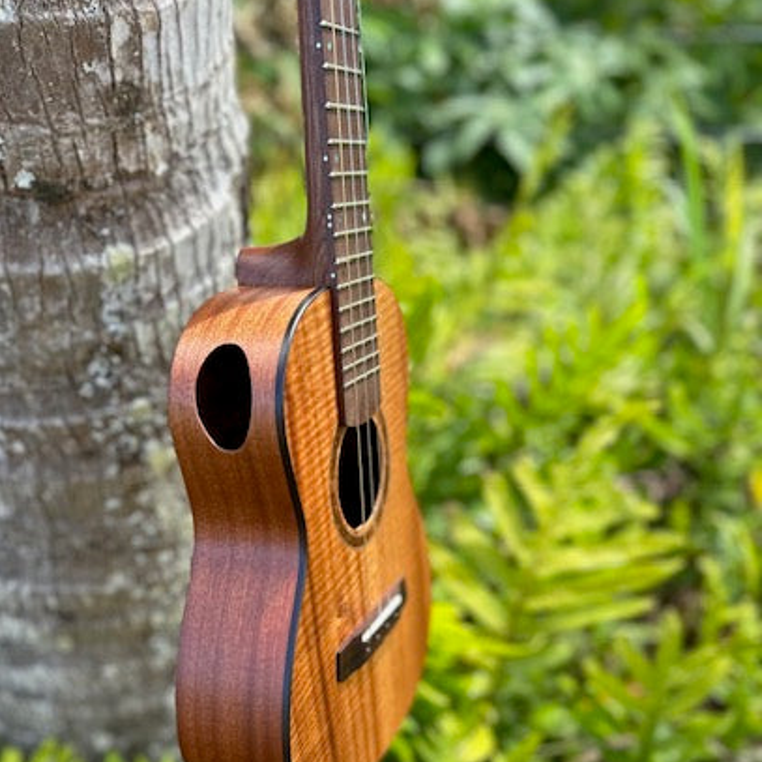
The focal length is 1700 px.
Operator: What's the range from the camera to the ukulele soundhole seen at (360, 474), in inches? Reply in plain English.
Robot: From the viewpoint of this photo, the ukulele soundhole seen at (360, 474) is 34.6 inches away.
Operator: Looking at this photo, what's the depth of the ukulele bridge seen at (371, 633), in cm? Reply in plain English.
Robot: Along the camera's viewing axis, the ukulele bridge seen at (371, 633) is 89.5 centimetres out.
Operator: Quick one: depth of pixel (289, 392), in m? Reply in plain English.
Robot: The estimated depth of pixel (289, 392) from the camera is 0.791 metres.
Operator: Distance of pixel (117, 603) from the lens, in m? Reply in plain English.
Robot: The estimated depth of pixel (117, 603) from the camera is 1.067 metres.
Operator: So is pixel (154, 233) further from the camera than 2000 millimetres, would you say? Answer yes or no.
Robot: no
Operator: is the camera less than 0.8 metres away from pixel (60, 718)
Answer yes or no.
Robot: no
